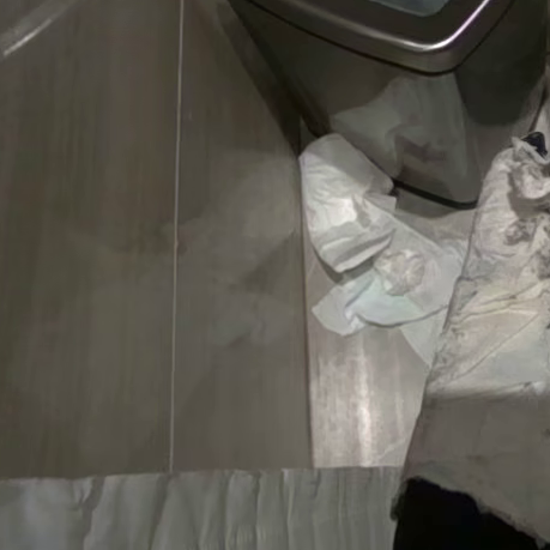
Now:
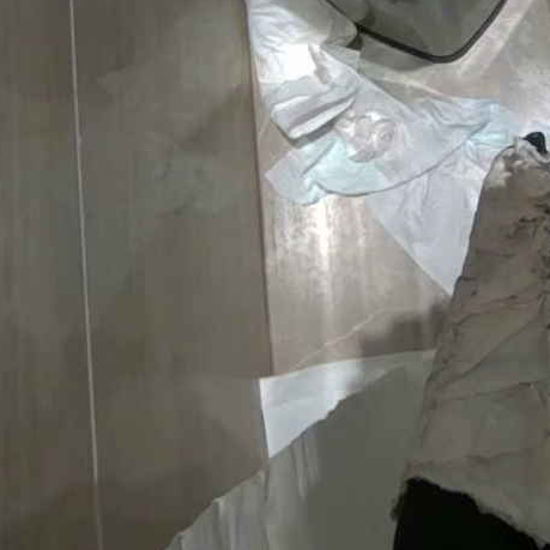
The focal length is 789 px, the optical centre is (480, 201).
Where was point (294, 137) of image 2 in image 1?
[338, 272]
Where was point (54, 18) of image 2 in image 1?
[166, 149]
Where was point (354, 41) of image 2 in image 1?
[391, 192]
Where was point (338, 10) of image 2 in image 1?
[378, 166]
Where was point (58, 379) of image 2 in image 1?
[150, 429]
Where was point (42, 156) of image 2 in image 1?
[151, 249]
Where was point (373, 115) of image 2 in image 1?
[407, 252]
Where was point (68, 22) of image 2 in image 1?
[175, 154]
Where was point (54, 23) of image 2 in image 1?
[165, 153]
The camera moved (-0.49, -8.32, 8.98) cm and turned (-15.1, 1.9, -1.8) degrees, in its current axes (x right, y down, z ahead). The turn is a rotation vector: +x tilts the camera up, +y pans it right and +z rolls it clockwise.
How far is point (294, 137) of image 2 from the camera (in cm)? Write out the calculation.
Match in image 1: (338, 272)
Lens distortion: small
Without the rotation = (338, 272) rotated by (15.1, -1.9, 1.8) degrees = (310, 57)
Shift in y = 57 - 137 = -80 px
Pixels from centre = 57 - 201 = -144 px
Depth = (focal length * move down - pixels from centre * move ahead) / shift = (789 * (-8.32) - (-144) * 8.98) / (-80) = (-6564.48 - (-1293.12)) / (-80) = -5271.36 / (-80) = 65.9 cm
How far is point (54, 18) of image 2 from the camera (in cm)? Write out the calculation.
Match in image 1: (166, 149)
Lens distortion: small
Without the rotation = (166, 149) rotated by (15.1, -1.9, 1.8) degrees = (122, -82)
Shift in y = -82 - 18 = -100 px
Pixels from centre = -82 - 201 = -283 px
Depth = (focal length * move down - pixels from centre * move ahead) / shift = (789 * (-8.32) - (-283) * 8.98) / (-100) = (-6564.48 - (-2541.34)) / (-100) = -4023.14 / (-100) = 40.2 cm
